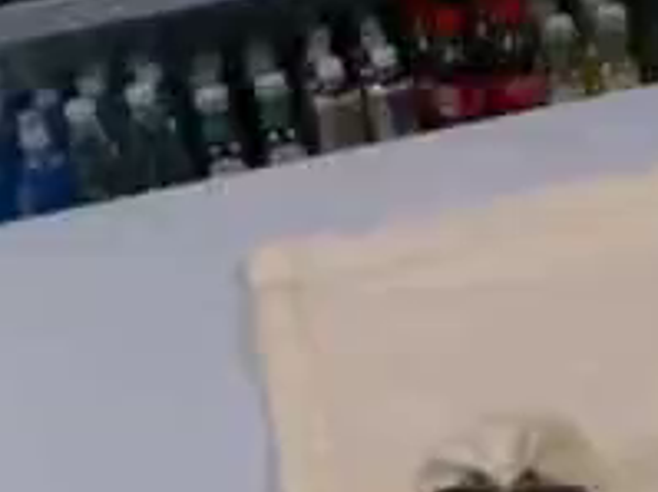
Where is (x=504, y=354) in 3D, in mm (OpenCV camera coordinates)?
(64, 39, 388)

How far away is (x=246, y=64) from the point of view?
1435 mm

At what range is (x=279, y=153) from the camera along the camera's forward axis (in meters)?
1.369

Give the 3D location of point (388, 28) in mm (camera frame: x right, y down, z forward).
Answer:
(81, -286, 1426)

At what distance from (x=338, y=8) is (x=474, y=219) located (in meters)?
1.064

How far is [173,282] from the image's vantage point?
18.87 inches

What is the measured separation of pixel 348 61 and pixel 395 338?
102.9 cm

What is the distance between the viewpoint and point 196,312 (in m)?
0.456

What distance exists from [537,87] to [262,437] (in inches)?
41.30

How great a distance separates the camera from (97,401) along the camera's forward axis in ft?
1.353

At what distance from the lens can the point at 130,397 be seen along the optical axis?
41.0 centimetres

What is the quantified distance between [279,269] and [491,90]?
3.041 ft

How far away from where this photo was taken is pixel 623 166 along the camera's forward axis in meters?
0.496

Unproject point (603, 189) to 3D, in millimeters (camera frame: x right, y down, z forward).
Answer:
(124, -25, 481)

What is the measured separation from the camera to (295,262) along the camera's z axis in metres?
0.476

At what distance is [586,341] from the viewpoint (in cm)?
38.6

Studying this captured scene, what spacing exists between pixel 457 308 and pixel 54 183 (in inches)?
39.37
